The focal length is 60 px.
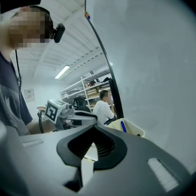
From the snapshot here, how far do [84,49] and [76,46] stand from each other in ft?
1.11

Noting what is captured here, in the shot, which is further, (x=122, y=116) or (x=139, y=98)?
(x=122, y=116)

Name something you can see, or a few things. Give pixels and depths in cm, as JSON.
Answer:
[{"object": "cup", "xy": [130, 129], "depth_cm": 18.0}]

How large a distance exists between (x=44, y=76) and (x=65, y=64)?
1.31 meters

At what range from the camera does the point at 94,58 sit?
2.42 m

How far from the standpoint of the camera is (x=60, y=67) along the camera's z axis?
7.284 feet

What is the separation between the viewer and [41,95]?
1975 mm

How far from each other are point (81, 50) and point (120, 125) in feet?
8.18

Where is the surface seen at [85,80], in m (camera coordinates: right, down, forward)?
(-0.529, -0.727, 2.311)

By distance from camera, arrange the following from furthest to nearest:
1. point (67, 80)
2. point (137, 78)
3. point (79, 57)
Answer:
point (67, 80)
point (79, 57)
point (137, 78)

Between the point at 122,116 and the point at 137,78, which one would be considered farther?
the point at 122,116

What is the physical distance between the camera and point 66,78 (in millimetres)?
3289

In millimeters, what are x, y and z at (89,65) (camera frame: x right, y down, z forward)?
(-428, -1616, 2604)

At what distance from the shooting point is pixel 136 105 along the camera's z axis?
0.14 metres

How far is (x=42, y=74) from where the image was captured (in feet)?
6.68

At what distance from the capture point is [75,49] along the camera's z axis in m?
1.58

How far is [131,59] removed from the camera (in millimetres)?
114

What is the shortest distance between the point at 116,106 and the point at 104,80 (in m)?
1.75
